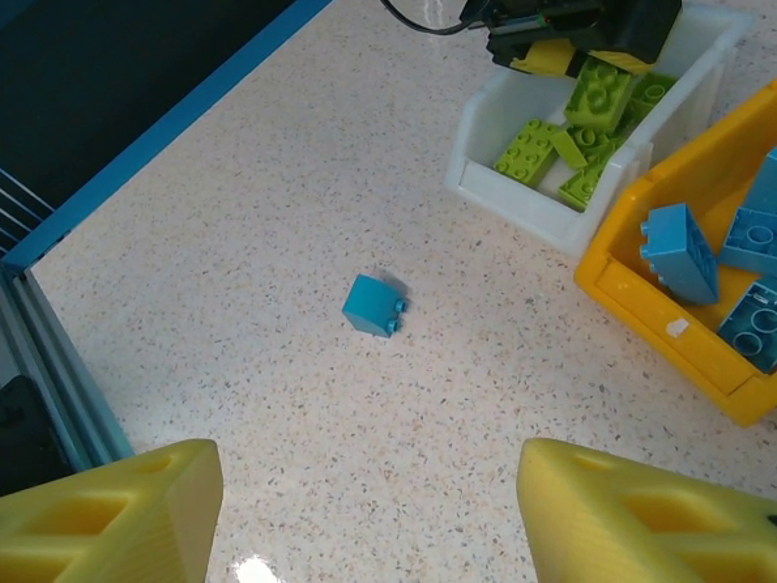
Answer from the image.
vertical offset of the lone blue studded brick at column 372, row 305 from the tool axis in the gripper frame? Shift 4.2 inches down.
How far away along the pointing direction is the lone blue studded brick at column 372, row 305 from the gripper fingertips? It's 9.7 inches.
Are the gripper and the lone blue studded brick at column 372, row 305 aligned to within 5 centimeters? no
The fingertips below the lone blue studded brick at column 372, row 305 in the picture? Yes.
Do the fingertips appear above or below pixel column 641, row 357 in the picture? The fingertips appear below pixel column 641, row 357 in the picture.
